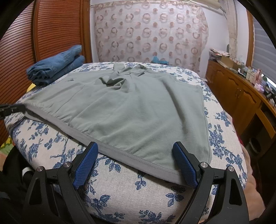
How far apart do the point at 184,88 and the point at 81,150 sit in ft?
0.825

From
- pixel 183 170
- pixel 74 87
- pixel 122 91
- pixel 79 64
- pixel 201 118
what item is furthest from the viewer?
pixel 79 64

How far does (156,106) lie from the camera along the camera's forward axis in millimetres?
182

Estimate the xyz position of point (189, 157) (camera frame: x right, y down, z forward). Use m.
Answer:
(0.048, 0.038, 0.079)

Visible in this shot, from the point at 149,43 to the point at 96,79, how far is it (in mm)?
1938

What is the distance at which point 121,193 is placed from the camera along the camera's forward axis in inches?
3.13

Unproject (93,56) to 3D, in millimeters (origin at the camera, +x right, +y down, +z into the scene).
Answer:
(-945, -1322, 2032)

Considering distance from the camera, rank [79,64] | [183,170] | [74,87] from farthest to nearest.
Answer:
[79,64] → [74,87] → [183,170]

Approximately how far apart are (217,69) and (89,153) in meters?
2.025

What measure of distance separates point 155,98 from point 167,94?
0.114 feet

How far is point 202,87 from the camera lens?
25.6cm

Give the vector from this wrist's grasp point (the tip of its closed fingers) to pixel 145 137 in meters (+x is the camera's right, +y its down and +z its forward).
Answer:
(0.012, -0.007, 0.003)

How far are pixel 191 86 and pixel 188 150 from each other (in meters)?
0.199

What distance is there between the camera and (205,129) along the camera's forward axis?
0.430ft

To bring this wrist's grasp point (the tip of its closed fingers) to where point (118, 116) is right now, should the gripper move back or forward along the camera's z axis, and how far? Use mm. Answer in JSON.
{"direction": "forward", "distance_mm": 32}

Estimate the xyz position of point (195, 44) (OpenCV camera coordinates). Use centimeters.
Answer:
(112.0, -130.1, 142.2)

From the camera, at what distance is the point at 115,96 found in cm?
19.1

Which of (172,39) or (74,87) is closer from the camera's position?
(74,87)

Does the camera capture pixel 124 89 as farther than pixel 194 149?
Yes

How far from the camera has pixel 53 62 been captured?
27.9 centimetres

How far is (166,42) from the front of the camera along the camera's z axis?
1599 mm

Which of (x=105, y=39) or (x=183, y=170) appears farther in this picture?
(x=105, y=39)

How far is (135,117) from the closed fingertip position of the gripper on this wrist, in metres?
0.045

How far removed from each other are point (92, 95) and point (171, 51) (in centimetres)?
203.6

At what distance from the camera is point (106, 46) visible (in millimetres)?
1867

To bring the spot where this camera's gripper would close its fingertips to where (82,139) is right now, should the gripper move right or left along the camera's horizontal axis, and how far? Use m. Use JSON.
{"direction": "left", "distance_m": 0.068}

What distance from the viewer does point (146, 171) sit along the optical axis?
0.094 m
